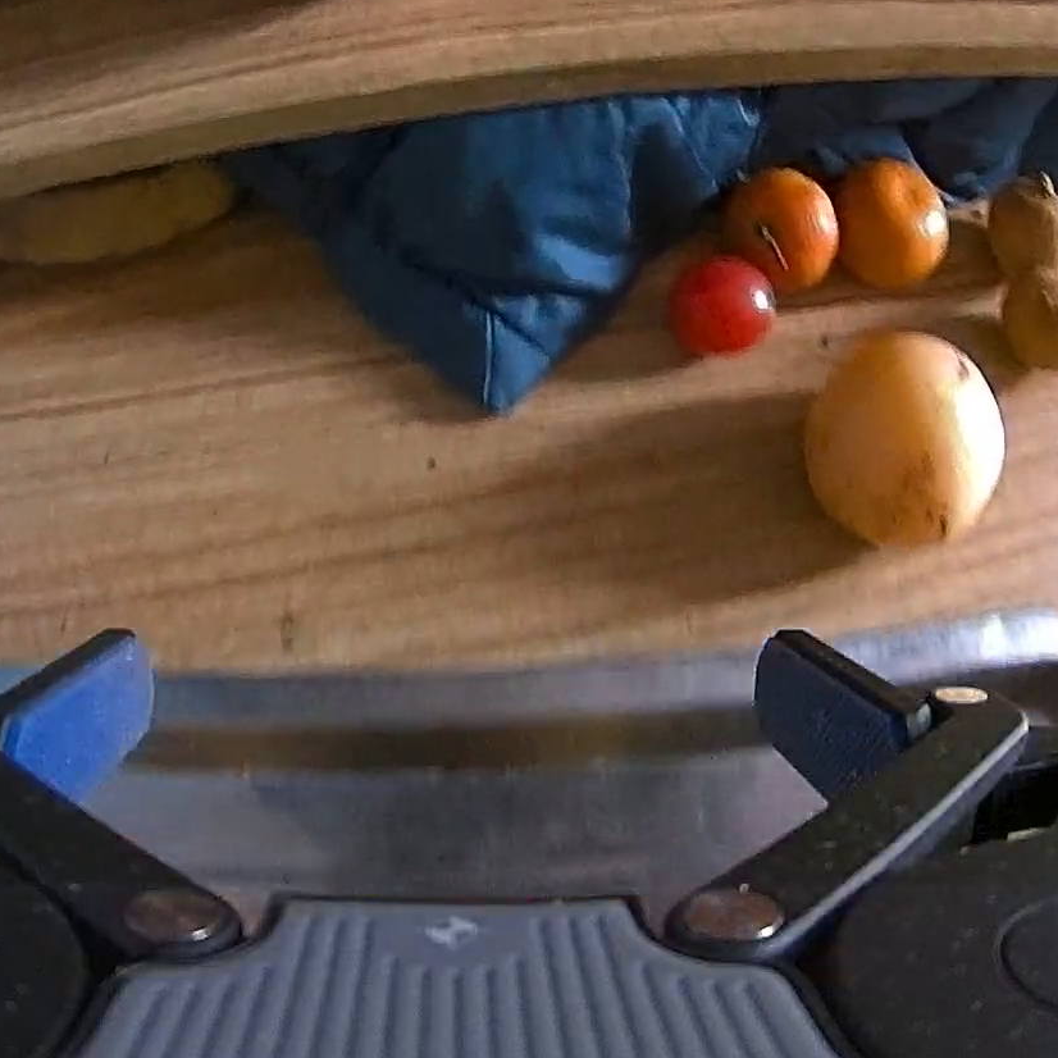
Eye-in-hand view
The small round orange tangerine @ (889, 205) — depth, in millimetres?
About 213 millimetres from the camera.

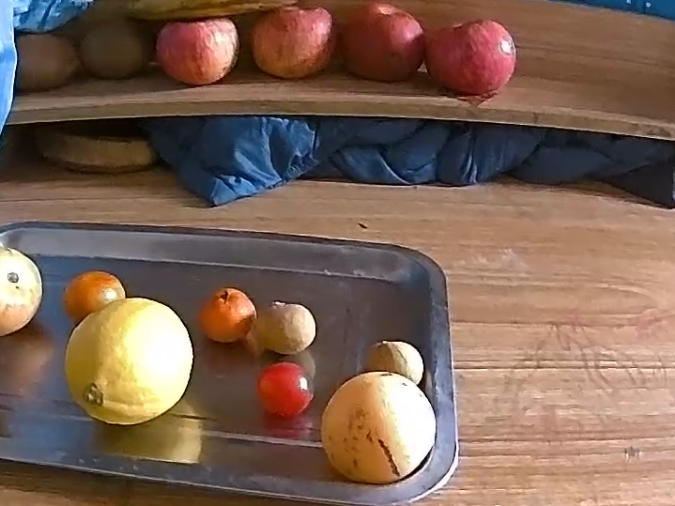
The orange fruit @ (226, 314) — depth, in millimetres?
About 358 millimetres from the camera.

